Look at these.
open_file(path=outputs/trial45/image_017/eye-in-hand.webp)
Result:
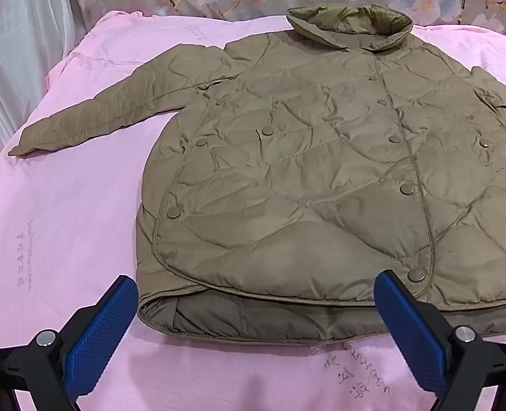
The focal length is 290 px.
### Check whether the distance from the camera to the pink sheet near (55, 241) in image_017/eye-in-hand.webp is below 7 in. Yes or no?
No

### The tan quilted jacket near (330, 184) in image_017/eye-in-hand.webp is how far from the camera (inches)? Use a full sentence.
From the look of it, the tan quilted jacket near (330, 184) in image_017/eye-in-hand.webp is 10.1 in from the camera.

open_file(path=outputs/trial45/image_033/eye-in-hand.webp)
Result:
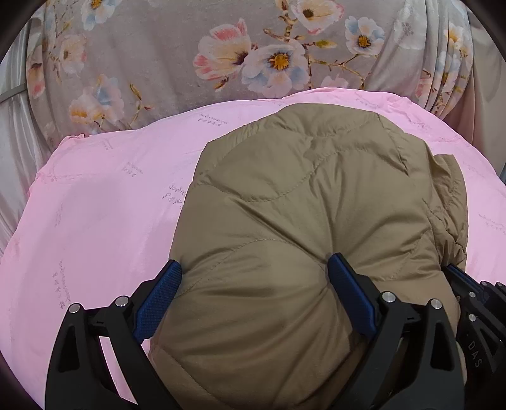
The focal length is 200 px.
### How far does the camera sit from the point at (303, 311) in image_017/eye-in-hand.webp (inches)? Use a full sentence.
The photo places the point at (303, 311) in image_017/eye-in-hand.webp at a depth of 7.1 in.

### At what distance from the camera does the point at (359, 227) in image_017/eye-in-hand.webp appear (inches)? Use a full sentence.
In camera coordinates, the point at (359, 227) in image_017/eye-in-hand.webp has a depth of 8.2 in.

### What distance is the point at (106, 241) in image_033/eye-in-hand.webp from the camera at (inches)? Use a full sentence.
The photo places the point at (106, 241) in image_033/eye-in-hand.webp at a depth of 8.5 in.

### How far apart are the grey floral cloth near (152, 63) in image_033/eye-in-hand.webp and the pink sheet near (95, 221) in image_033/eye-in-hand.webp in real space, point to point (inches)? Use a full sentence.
The distance separating the grey floral cloth near (152, 63) in image_033/eye-in-hand.webp and the pink sheet near (95, 221) in image_033/eye-in-hand.webp is roughly 18.8 in.

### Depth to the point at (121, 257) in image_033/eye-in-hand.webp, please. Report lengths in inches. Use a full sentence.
The point at (121, 257) in image_033/eye-in-hand.webp is at a depth of 7.6 in.

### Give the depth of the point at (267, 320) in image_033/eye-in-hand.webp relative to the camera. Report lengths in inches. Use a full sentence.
The point at (267, 320) in image_033/eye-in-hand.webp is at a depth of 3.2 in.

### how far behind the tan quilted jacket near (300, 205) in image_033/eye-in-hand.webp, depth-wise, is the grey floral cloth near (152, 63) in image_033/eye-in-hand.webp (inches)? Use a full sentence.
Relative to the camera, the grey floral cloth near (152, 63) in image_033/eye-in-hand.webp is deeper than the tan quilted jacket near (300, 205) in image_033/eye-in-hand.webp by 11.4 in.

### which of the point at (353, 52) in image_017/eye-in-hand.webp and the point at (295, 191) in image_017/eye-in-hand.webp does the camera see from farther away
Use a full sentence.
Seen from the camera, of the point at (353, 52) in image_017/eye-in-hand.webp and the point at (295, 191) in image_017/eye-in-hand.webp the further one is the point at (353, 52) in image_017/eye-in-hand.webp.

